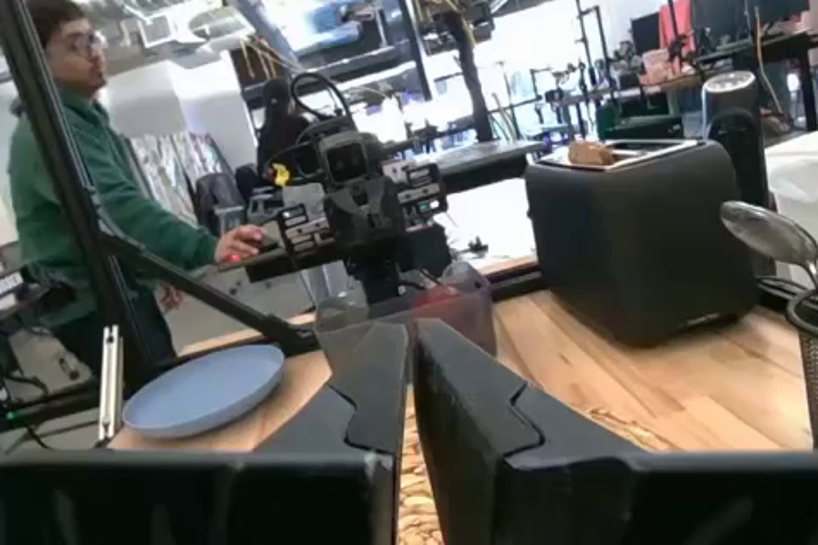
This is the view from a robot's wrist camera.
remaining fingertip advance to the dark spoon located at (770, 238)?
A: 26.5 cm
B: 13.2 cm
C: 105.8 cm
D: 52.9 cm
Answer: A
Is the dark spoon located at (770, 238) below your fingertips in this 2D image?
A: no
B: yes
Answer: A
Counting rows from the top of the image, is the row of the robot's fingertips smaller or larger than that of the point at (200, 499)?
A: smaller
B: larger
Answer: A
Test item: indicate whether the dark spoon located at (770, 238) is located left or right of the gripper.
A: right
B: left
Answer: A
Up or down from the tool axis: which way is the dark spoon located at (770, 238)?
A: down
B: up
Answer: A
